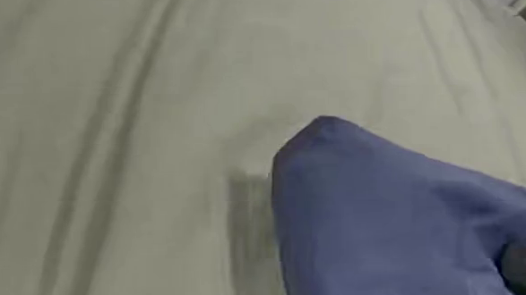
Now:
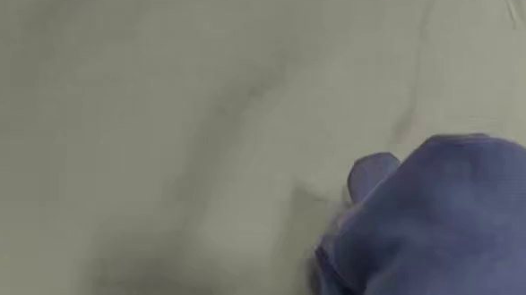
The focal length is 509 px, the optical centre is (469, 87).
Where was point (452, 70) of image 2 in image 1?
[393, 139]
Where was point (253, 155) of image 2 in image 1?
[271, 147]
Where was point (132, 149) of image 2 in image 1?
[221, 132]
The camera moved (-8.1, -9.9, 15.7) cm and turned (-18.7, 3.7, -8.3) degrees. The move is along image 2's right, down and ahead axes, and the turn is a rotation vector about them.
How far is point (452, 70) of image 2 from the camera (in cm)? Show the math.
Match in image 1: (393, 139)
Lens distortion: small
With the camera's turn undone = (393, 139) rotated by (18.7, -3.7, 8.3) degrees = (362, -44)
Shift in y = -44 − 70 = -114 px
Pixels from centre = -44 − 87 = -131 px
Depth = (focal length × move down − pixels from centre × move ahead) ÷ shift = (509 × (-9.9) − (-131) × 15.7) ÷ (-114) = (-5039.1 − (-2056.7)) ÷ (-114) = -2982.4 ÷ (-114) = 26.2 cm
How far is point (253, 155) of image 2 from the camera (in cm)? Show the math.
Match in image 1: (271, 147)
Lens distortion: too large to triangulate
Depth ≈ 13.5 cm
